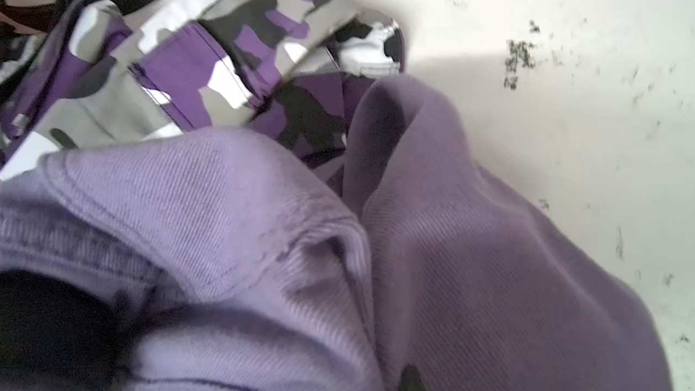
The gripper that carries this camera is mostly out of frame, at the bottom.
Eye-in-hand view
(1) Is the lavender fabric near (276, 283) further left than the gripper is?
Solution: Yes.
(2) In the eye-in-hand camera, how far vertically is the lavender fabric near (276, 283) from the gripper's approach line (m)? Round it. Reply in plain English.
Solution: In the eye-in-hand camera, the up/down gap between the gripper's aim and the lavender fabric near (276, 283) is 0.03 meters up.
